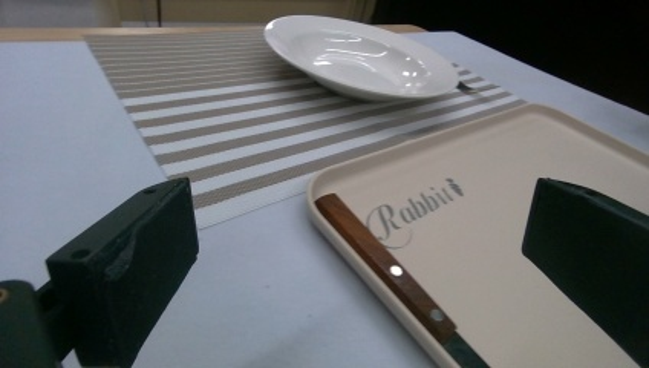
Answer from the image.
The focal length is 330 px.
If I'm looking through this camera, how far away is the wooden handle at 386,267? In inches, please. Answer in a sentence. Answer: I'd say 6.6 in.
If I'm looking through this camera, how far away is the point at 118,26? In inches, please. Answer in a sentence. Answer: I'd say 51.4 in.
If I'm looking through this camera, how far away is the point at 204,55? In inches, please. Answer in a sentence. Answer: I'd say 13.9 in.
